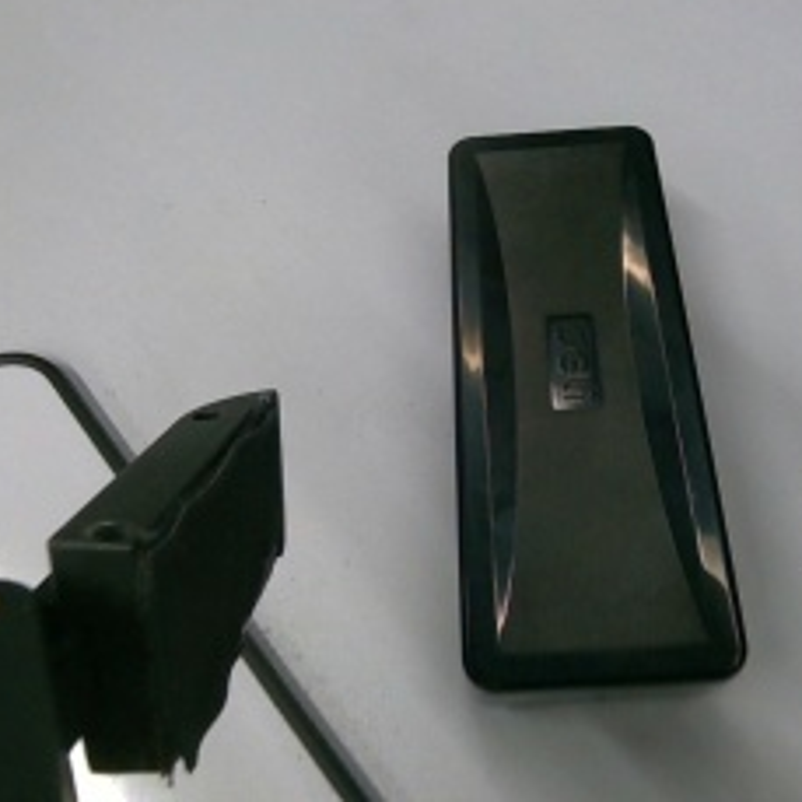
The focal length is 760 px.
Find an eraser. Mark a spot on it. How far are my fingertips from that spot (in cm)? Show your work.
Where the fingertips would meet: at (535, 425), depth ≈ 11.2 cm
Eraser: at (590, 418), depth ≈ 14.8 cm
Forward = object depth − fingertip depth = 14.8 − 11.2 = 3.6 cm
Right of the fingertips ≈ 1.4 cm
Down from the fingertips ≈ 0.1 cm
Straight-line distance = √(forward² + right² + down²) = √(3.6² + 1.4² + 0.1²) = 3.9 cm
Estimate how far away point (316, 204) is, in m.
0.210
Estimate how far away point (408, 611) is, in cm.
16.0
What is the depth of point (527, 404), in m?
0.151
